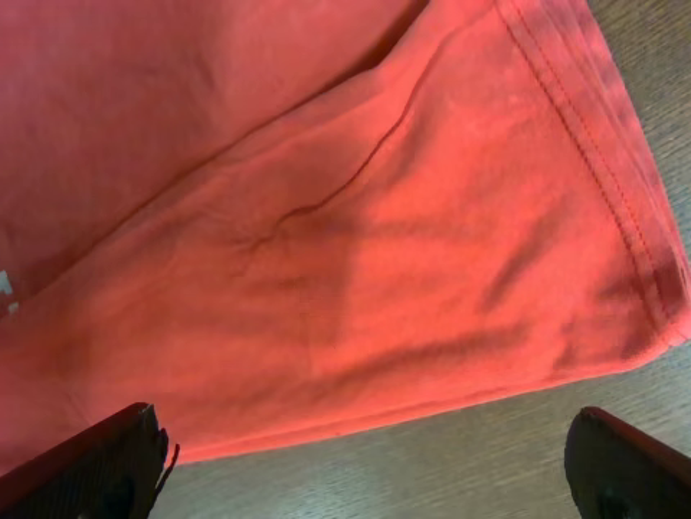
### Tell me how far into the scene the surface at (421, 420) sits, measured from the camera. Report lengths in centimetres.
22.9

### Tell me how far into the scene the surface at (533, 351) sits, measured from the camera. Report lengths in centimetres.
20.3

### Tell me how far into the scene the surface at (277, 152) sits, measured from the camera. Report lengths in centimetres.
23.0

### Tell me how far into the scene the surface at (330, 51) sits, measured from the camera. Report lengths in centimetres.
21.4

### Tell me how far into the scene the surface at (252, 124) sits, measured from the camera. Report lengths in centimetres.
23.3

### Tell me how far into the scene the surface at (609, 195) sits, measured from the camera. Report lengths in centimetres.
18.4

